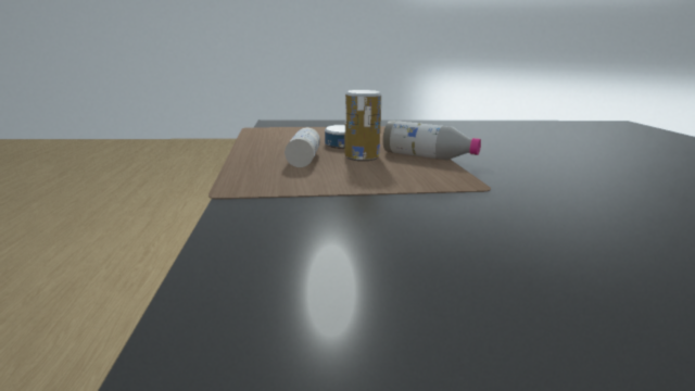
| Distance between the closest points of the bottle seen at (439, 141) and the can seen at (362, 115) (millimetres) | 14 mm |
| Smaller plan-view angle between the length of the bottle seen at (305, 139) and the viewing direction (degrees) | 3° |
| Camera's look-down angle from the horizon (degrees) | 19° |
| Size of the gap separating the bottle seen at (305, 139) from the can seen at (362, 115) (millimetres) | 48 mm |
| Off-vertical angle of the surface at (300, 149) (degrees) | 0° |
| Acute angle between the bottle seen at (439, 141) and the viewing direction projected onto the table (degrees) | 61° |
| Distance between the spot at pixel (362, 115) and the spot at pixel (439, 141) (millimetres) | 148 mm |
